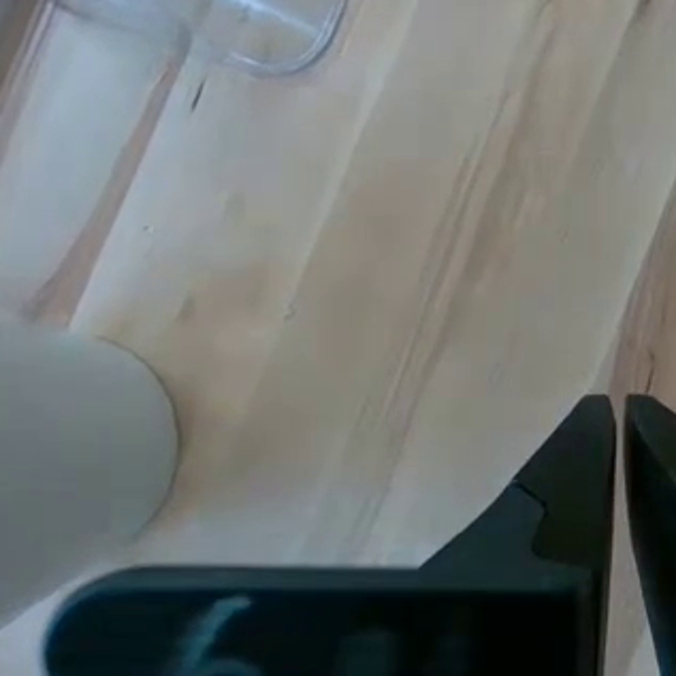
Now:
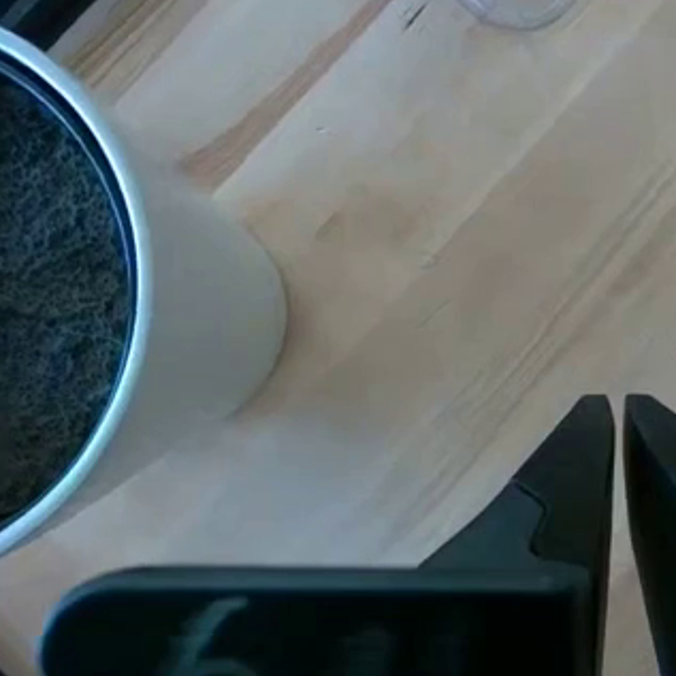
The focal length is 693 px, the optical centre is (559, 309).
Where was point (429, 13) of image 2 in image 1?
[210, 87]
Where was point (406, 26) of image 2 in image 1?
[193, 107]
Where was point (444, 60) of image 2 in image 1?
[238, 124]
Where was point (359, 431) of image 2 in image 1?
[275, 493]
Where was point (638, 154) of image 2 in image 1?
[445, 144]
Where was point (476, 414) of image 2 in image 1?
[378, 439]
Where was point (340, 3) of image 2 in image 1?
[126, 107]
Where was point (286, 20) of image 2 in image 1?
[84, 140]
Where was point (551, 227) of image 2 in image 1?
[387, 241]
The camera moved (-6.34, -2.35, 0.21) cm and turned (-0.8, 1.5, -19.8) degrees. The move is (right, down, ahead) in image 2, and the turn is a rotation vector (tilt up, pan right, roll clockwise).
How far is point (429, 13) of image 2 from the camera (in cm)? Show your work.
In image 1: (210, 87)
Lens distortion: small
With the camera's turn undone = (210, 87) rotated by (0.8, -1.5, 19.8) degrees = (285, -37)
Disparity in x = 285 - 429 = -144 px
Pixels from centre = 285 - 559 = -274 px
Depth = (focal length × move right - pixels from centre × move ahead) / disparity = (693 × (-6.34) - (-274) × 0.21) / (-144) = (-4393.62 - (-57.54)) / (-144) = -4336.08 / (-144) = 30.1 cm
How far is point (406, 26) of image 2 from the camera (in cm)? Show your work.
In image 1: (193, 107)
Lens distortion: small
With the camera's turn undone = (193, 107) rotated by (0.8, -1.5, 19.8) degrees = (262, -23)
Disparity in x = 262 - 406 = -144 px
Pixels from centre = 262 - 559 = -297 px
Depth = (focal length × move right - pixels from centre × move ahead) / disparity = (693 × (-6.34) - (-297) × 0.21) / (-144) = (-4393.62 - (-62.37)) / (-144) = -4331.25 / (-144) = 30.1 cm
